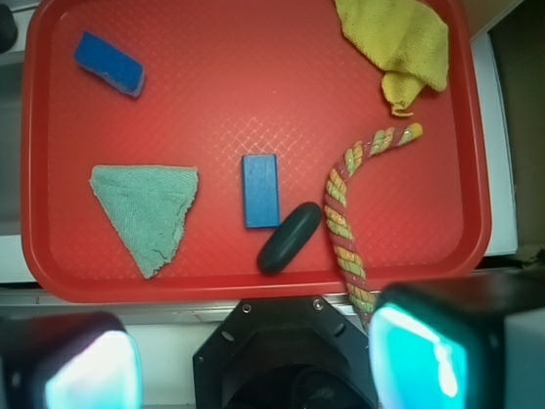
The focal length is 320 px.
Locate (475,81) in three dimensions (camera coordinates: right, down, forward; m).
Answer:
(0.189, -0.115, 0.298)

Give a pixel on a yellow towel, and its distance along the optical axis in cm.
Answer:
(390, 30), 30.2 cm

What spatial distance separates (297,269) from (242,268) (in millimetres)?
49

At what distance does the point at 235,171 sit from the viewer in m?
0.287

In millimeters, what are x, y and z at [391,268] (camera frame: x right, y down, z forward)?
(106, 57, 286)

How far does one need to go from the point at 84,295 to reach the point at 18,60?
23.6 centimetres

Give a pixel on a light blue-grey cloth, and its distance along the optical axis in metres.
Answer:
(148,213), 0.271 metres

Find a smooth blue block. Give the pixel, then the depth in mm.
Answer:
[261,190], 277 mm

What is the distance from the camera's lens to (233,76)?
296 millimetres

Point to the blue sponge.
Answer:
(108, 64)

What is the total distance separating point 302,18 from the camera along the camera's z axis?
307 mm

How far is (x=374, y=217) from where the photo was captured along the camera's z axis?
29.2 centimetres

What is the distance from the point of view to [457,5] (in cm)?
30.8

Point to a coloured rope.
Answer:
(342, 222)

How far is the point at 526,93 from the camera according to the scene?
29.2 centimetres

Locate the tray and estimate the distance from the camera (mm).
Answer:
(254, 280), 272 mm

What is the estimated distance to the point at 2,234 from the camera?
0.917 feet

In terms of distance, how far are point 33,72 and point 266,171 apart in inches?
8.99

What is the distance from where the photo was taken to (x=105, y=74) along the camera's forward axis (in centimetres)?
27.4

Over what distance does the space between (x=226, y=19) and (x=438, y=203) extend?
10.30 inches
